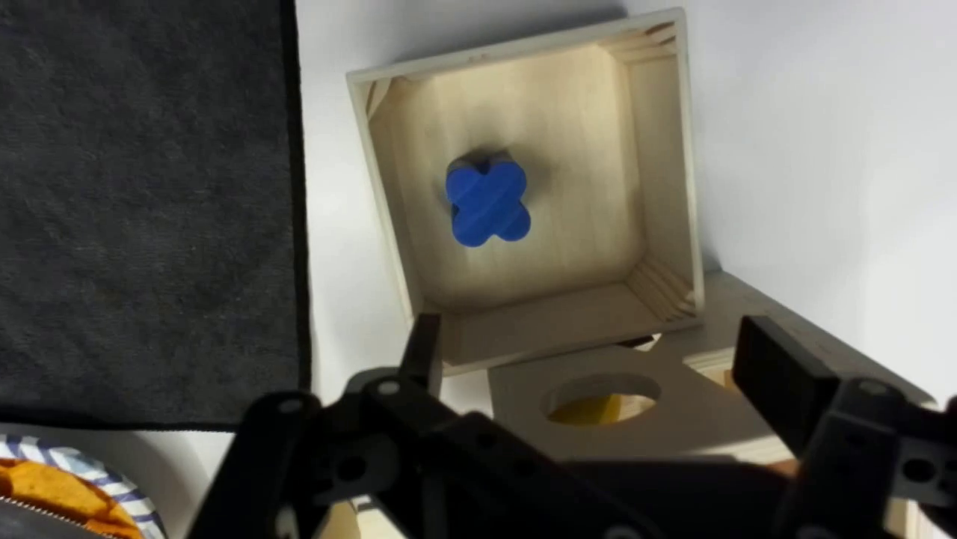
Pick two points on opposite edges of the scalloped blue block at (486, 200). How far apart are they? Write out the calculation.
Physical span ≈ 3.0 cm
Edge pixels: (453, 205), (520, 197)
Span in pixels = √((520 − 453)² + (205 − 197)²) = 67 px
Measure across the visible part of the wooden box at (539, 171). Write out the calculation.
Physical span ≈ 13.5 cm
Edge pixels: (514, 41), (575, 350)
Span in pixels = √((575 − 514)² + (350 − 41)²) = 315 px
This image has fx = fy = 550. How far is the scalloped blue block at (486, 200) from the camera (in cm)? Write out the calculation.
Distance from the camera = focal length × physical span / span in pixels = 550 × 3.0 / 67 = 24.6 cm
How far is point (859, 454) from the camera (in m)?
0.088
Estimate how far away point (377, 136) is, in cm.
23.2
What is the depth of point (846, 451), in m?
0.089
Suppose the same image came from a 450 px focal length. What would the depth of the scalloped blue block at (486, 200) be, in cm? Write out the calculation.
Distance from the camera = focal length × physical span / span in pixels = 450 × 3.0 / 67 = 20.1 cm
